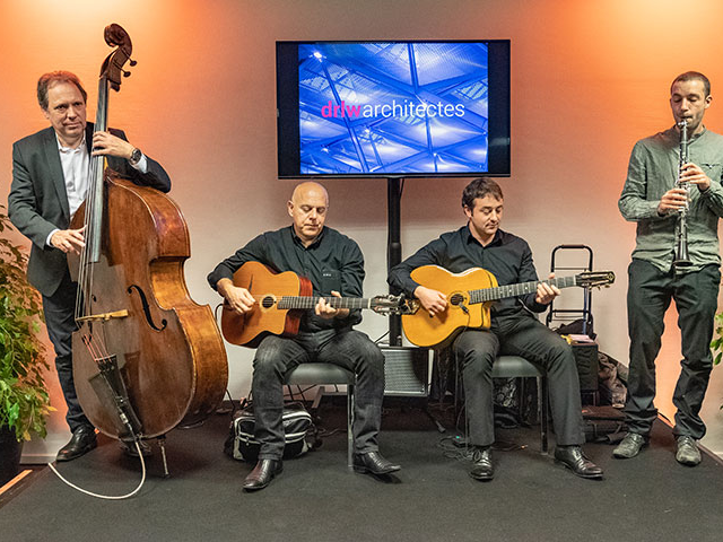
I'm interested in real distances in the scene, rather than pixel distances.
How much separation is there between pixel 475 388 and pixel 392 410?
110 centimetres

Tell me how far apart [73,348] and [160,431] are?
0.53 m

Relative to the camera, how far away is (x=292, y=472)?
2.89 m

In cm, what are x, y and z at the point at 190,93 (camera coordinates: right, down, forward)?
(-101, -105, 405)

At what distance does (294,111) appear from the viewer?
3.66 metres

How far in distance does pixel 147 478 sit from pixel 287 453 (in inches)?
23.5

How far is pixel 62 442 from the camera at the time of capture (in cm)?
418

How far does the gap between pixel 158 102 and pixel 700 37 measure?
3.20 meters

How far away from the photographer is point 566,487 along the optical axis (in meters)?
2.68

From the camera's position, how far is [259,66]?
4.03m

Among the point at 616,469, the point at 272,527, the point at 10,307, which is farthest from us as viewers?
the point at 10,307

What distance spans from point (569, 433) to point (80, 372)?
202 centimetres

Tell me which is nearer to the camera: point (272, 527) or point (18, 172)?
point (272, 527)

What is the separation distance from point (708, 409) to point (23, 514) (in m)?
3.66

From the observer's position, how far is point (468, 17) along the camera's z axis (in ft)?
13.0

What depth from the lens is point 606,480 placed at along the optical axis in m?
2.75

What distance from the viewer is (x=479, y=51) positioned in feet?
11.9

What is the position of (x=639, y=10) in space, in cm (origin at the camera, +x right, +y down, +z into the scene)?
(163, -152, 395)

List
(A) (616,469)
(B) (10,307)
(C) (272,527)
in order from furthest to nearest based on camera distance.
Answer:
(B) (10,307) → (A) (616,469) → (C) (272,527)

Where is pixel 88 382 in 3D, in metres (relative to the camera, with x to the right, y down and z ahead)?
(-1.07, 0.44, 2.68)

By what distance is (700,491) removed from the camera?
8.64ft

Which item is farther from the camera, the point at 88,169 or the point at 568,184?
the point at 568,184
